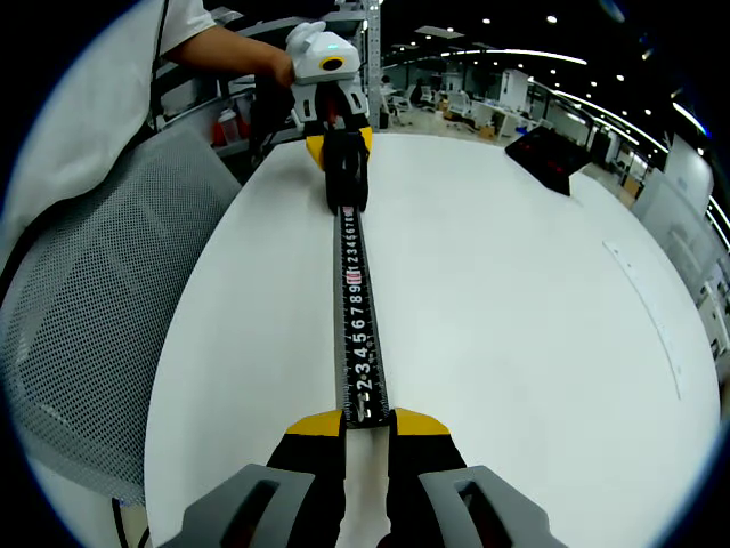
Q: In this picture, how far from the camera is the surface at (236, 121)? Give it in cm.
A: 84.2cm
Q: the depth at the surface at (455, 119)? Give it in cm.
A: 353.6cm
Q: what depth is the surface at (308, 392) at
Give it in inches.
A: 5.4in
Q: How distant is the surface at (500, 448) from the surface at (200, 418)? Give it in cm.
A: 19.7cm
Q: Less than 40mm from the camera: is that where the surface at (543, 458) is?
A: nope
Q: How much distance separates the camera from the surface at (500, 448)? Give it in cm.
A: 11.1cm
